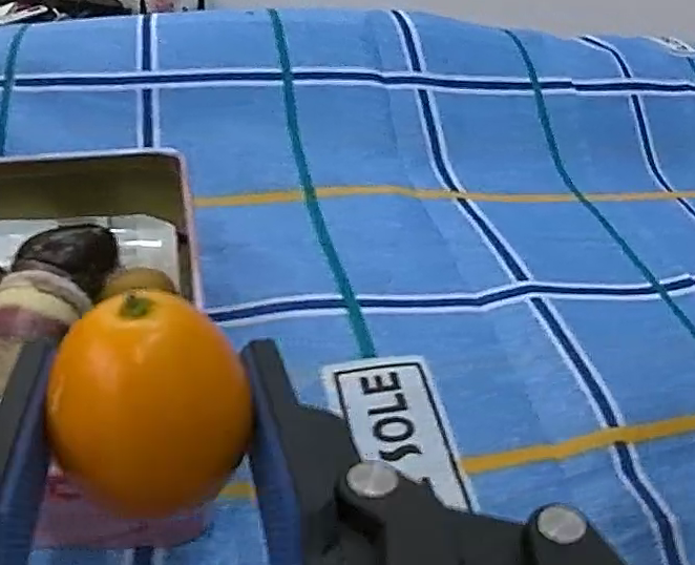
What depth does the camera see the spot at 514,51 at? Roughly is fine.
Close to 383 millimetres.
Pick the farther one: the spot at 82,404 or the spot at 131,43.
My answer is the spot at 131,43.
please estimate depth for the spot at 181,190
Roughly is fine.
The spot at 181,190 sits about 247 millimetres away.
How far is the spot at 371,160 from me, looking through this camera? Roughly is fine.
Roughly 343 millimetres.
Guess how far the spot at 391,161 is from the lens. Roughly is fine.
347 millimetres from the camera.
